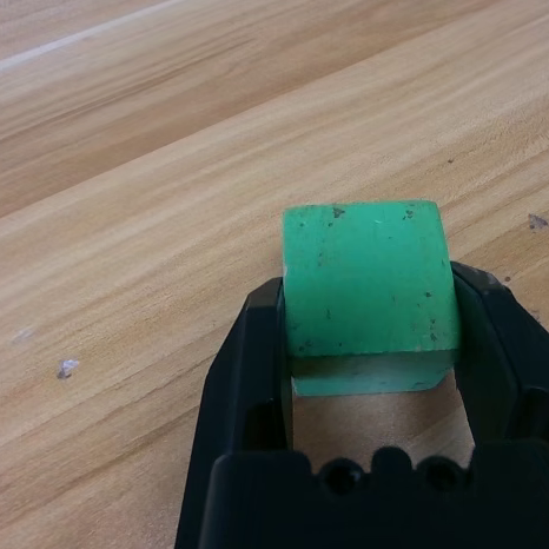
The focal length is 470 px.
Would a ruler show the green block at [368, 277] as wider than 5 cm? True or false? false
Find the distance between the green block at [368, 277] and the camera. 108 mm from the camera.
